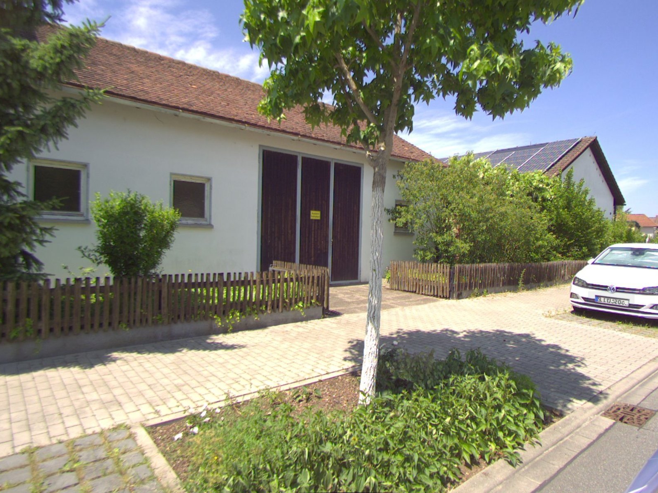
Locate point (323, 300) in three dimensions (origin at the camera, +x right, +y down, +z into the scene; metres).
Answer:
(-0.11, 1.08, 8.46)

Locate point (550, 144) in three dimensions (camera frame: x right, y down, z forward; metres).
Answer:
(12.34, -5.48, 22.10)

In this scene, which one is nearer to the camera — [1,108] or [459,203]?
[1,108]

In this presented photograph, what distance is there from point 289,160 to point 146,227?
4.55 m

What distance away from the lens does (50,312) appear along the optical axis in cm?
523

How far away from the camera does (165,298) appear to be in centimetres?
529

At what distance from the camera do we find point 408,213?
441 inches

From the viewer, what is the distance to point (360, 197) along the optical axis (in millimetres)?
11149

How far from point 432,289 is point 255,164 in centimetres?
506

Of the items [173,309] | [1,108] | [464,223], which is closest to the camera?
[1,108]

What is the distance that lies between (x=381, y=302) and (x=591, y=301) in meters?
4.02

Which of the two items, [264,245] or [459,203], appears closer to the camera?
[264,245]

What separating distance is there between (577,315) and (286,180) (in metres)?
6.75

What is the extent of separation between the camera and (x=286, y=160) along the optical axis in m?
9.70

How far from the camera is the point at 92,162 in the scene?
7.33 metres

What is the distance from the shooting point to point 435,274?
1045cm

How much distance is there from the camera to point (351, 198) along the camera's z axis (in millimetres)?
10976

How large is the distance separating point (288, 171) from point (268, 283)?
420cm

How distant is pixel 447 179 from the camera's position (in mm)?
10078

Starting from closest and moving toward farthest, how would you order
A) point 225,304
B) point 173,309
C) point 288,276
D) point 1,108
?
point 1,108 → point 173,309 → point 225,304 → point 288,276

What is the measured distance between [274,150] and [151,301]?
5166mm

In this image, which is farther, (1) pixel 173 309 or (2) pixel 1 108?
(1) pixel 173 309

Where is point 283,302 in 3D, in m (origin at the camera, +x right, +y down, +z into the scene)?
(-0.70, 0.84, 6.38)
